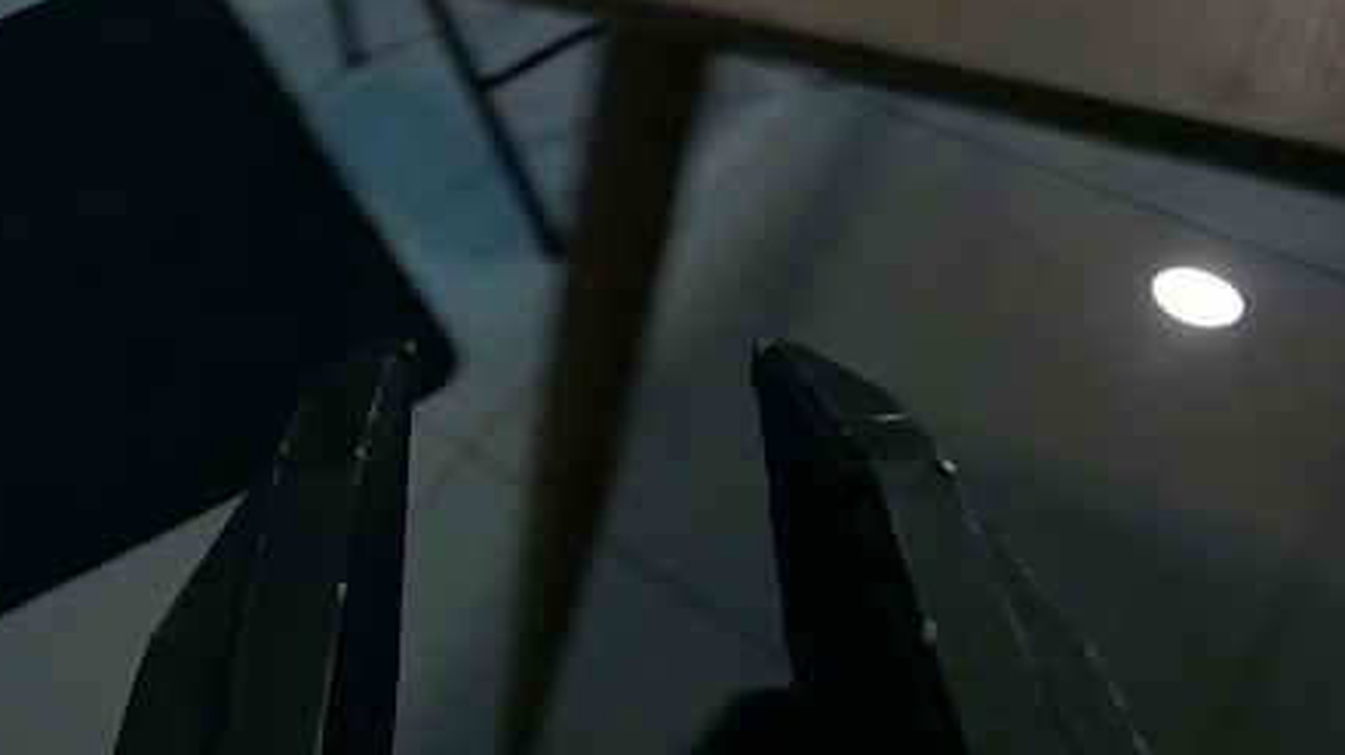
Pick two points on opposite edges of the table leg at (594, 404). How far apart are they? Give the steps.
Actual span ≈ 3.8 cm
Endpoints: (547, 396), (628, 410)
Apparent span = sqrt((628 - 547)^2 + (410 - 396)^2) = 82 px
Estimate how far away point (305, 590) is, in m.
0.074
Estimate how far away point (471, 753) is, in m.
0.870
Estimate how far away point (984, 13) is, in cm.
22.4
